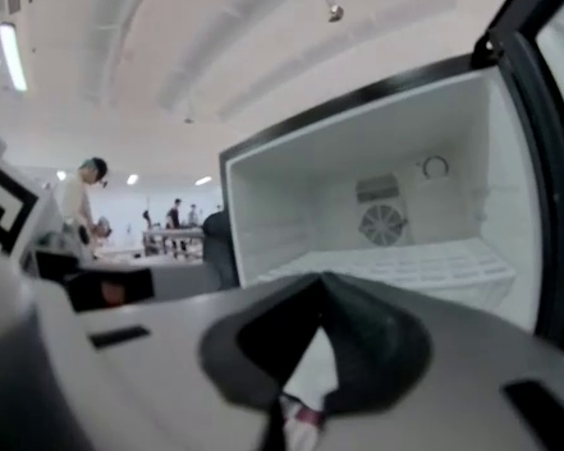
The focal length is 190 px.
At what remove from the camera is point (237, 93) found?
131.51 inches

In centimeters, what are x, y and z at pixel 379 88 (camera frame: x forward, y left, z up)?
(13.8, -9.1, 12.9)

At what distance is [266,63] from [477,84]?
3621 millimetres

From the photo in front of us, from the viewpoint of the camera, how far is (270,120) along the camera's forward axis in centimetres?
403.2

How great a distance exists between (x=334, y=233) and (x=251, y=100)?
419.6 centimetres

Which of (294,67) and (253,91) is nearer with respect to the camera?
(294,67)

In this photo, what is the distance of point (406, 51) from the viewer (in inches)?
71.82

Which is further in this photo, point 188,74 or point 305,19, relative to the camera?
point 188,74

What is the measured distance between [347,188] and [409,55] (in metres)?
3.414

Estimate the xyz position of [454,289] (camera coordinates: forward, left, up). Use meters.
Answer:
(0.148, -0.166, -0.074)

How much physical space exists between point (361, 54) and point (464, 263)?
3.731m

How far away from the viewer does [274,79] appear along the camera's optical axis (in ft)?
9.787

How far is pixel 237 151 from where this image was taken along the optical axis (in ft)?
0.926

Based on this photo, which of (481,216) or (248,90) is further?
(248,90)

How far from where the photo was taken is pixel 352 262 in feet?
1.036

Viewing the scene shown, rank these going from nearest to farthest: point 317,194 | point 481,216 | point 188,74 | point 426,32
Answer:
point 481,216 < point 317,194 < point 426,32 < point 188,74

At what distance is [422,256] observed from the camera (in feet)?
0.820

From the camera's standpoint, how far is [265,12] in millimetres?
1592

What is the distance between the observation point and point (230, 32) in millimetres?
1899

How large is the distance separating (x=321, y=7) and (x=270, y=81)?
5.564 feet

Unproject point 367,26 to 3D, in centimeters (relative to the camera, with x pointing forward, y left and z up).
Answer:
(168.5, -115.8, 288.4)

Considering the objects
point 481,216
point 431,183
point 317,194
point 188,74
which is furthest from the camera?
point 188,74

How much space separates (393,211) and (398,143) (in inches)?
5.55
